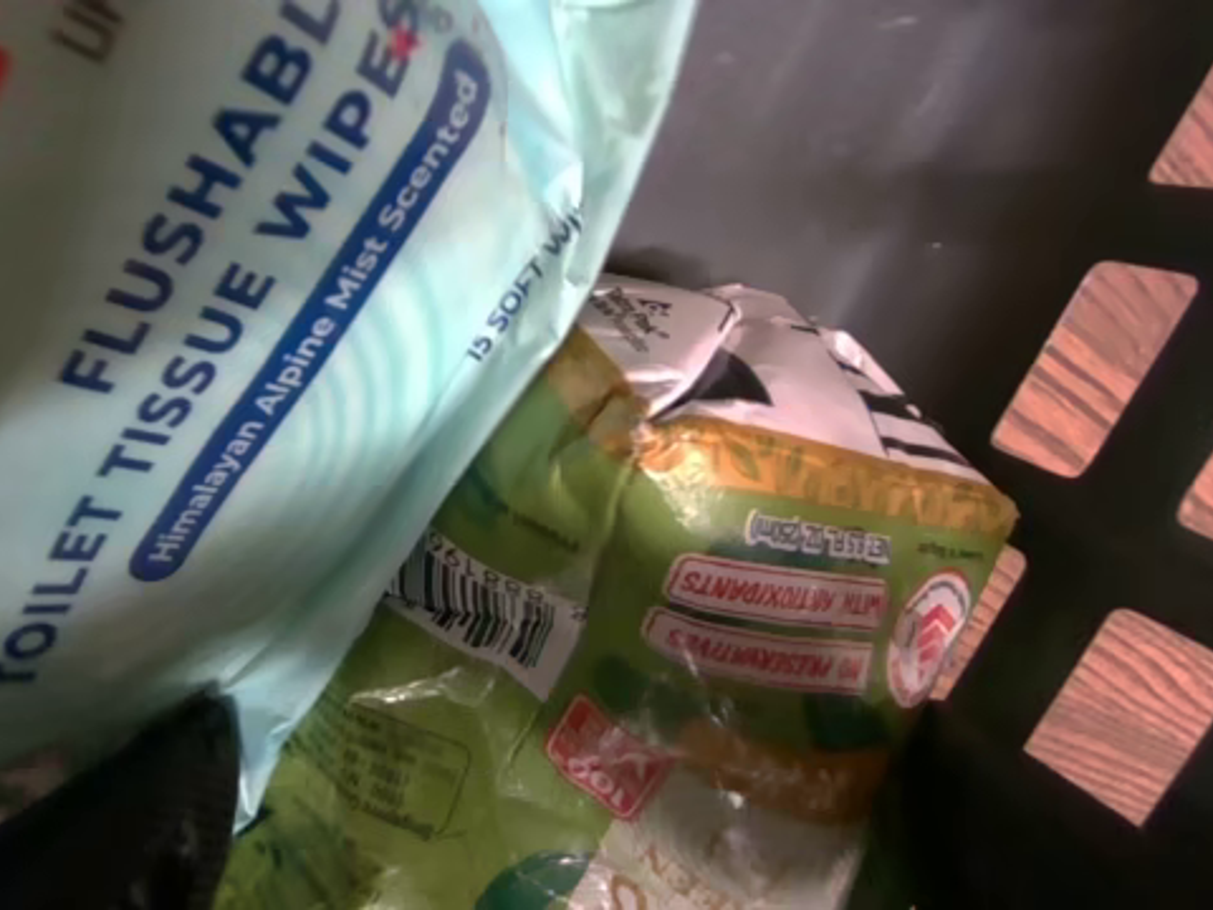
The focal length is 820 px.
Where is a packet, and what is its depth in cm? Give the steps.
Position in the image: (602, 731)
Edge pixels: (412, 556), (871, 797)
Size in pixels = sqrt((871 - 412)^2 + (797 - 556)^2) = 518 px
True size: about 5.2 cm
Depth = focal length * true size / size in pixels = 820 * 5.2 / 518 = 8.2 cm
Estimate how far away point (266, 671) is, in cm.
8.9
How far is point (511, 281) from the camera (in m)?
0.080
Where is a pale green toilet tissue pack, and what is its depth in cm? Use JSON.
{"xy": [175, 248], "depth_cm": 6.2}
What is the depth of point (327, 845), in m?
0.088
